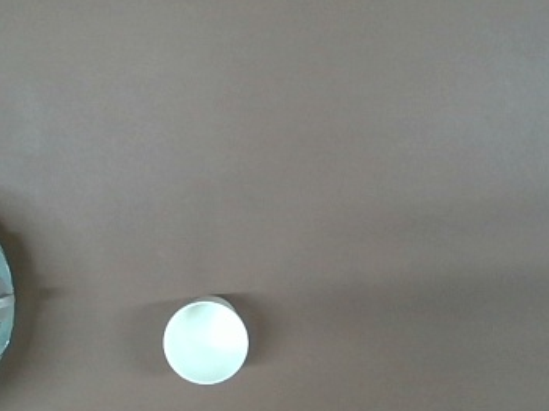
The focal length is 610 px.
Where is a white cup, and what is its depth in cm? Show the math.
Location: (204, 332)
Endpoints: (177, 312), (236, 371)
Span in pixels = √((236 − 177)² + (371 − 312)²) = 83 px
Physical span ≈ 7.8 cm
Depth = focal length × physical span ÷ span in pixels = 610 × 7.8 ÷ 83 = 57.3 cm
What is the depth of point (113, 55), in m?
0.614
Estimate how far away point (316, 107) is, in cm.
61.5
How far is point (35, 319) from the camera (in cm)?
63.8
